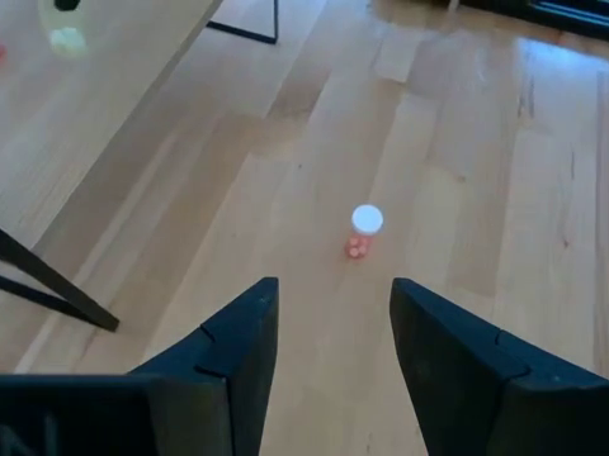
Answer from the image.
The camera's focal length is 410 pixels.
- nearest pick (the spot at pixel column 395, row 229, the spot at pixel column 420, row 105): the spot at pixel column 395, row 229
- depth reading for the spot at pixel column 116, row 295: 37.2 cm
- the spot at pixel column 495, row 375 distance from viewpoint: 6.1 cm
- distance from camera to the spot at pixel column 197, row 323: 36.4 cm
